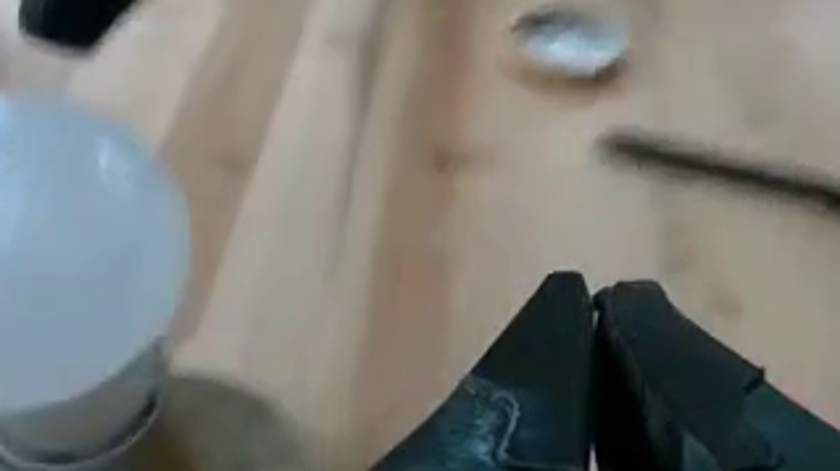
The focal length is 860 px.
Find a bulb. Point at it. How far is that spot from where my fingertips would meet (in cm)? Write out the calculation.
Where the fingertips would meet: pixel (596, 315), depth ≈ 11.0 cm
Bulb: pixel (3, 248), depth ≈ 14.8 cm
Ahead = object depth - fingertip depth = 14.8 - 11.0 = 3.8 cm
Right of the fingertips ≈ -10.0 cm
Down from the fingertips ≈ -0.5 cm
Straight-line distance = √(ahead² + right² + down²) = √(3.8² + (-10.0)² + (-0.5)²) = 10.7 cm
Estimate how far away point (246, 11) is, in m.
0.458
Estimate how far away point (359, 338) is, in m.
0.301
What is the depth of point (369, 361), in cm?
29.4
